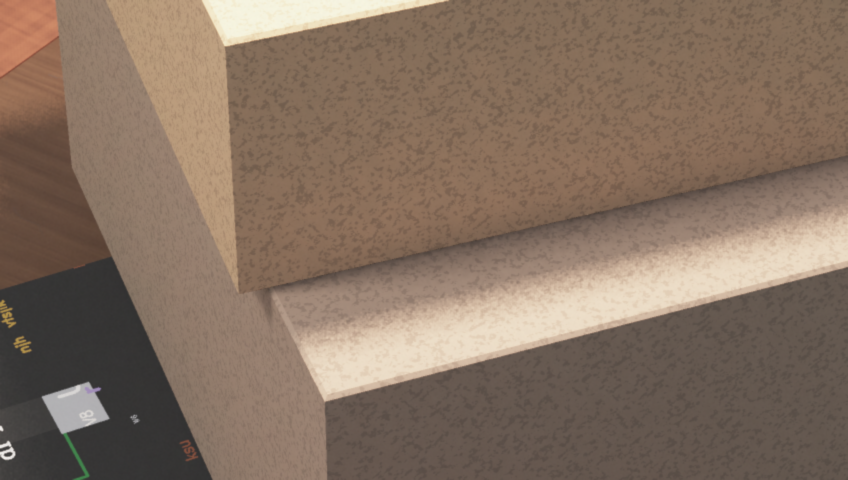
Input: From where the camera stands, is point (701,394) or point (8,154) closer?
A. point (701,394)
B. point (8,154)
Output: A.
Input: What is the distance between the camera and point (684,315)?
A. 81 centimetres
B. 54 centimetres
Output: B.
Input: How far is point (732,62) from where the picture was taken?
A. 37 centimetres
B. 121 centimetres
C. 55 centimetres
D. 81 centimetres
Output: C.
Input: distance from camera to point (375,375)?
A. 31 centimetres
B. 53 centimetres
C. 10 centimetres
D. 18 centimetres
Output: B.
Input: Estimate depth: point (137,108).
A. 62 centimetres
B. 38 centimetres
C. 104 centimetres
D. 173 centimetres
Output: A.
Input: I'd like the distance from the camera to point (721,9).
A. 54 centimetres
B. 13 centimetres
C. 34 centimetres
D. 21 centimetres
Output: A.
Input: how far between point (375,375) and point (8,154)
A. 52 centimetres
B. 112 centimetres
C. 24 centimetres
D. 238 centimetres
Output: C.
